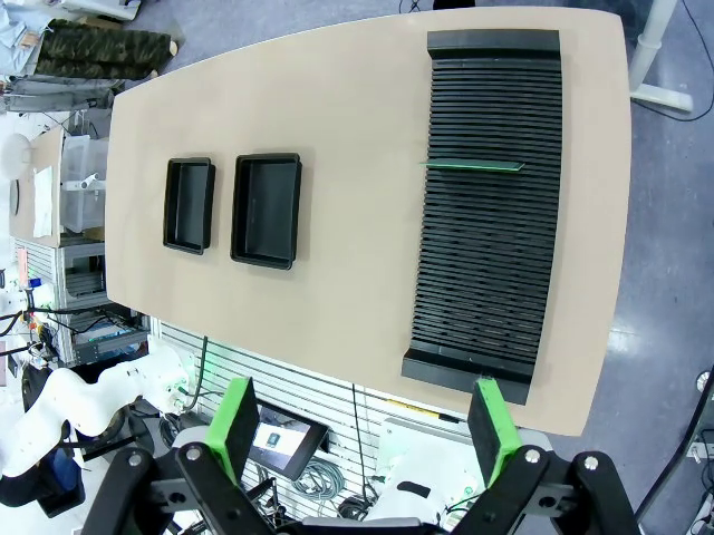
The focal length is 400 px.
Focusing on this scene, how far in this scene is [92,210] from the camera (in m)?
1.84

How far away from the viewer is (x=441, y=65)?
48.5cm

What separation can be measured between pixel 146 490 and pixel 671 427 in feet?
5.43

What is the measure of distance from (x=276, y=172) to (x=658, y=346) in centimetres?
133.5

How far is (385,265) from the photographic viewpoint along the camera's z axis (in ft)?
1.94

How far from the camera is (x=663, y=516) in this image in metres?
1.08

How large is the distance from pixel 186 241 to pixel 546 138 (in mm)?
707

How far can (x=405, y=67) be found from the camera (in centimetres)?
53.1

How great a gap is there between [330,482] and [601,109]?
91.6cm

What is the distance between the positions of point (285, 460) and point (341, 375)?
1.011 feet

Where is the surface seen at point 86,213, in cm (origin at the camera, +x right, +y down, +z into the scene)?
(-147.8, -36.1, 181.8)

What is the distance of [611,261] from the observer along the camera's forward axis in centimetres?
43.5

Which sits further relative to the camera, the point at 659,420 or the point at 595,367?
the point at 659,420

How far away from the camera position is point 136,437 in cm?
266.9

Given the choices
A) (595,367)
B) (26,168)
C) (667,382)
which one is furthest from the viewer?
(26,168)

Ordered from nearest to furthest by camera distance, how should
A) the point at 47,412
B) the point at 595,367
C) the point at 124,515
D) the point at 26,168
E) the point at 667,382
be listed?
the point at 124,515
the point at 595,367
the point at 47,412
the point at 667,382
the point at 26,168

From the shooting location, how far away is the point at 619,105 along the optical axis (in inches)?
15.66

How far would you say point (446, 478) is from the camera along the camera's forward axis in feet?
2.14

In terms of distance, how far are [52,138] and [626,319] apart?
2.59 meters

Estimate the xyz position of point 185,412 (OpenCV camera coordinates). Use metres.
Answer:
(-0.496, 0.390, 1.047)

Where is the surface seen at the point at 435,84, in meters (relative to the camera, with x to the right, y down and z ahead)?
(0.109, -0.267, 0.494)

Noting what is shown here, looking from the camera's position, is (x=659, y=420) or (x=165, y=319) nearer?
(x=165, y=319)

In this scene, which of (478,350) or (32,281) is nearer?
(478,350)
